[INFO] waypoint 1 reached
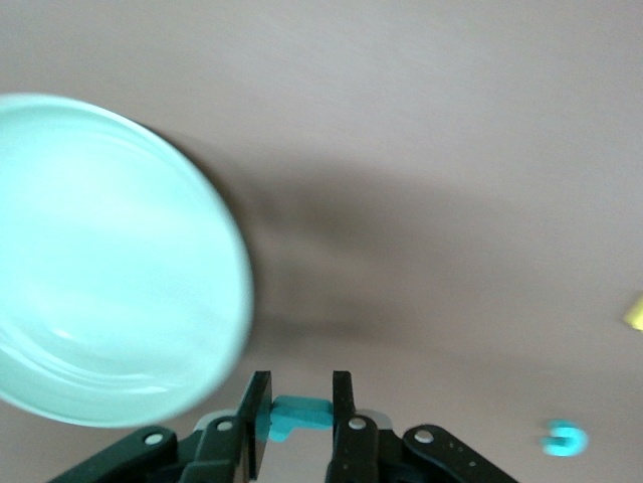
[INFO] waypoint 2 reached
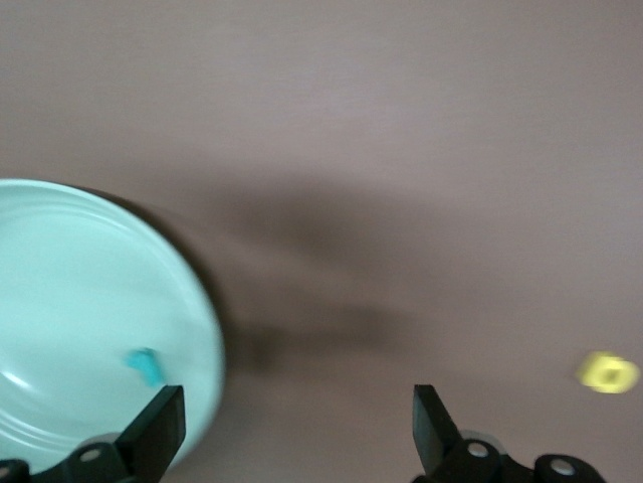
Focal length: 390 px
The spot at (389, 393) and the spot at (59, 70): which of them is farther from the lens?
spot at (389, 393)
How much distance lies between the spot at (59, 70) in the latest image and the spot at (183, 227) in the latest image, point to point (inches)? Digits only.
4.2
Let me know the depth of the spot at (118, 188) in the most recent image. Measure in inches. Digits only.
8.9
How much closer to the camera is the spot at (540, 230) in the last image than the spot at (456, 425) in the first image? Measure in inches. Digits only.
1.4
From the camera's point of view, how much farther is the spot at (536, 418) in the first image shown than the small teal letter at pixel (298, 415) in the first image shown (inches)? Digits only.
4.5
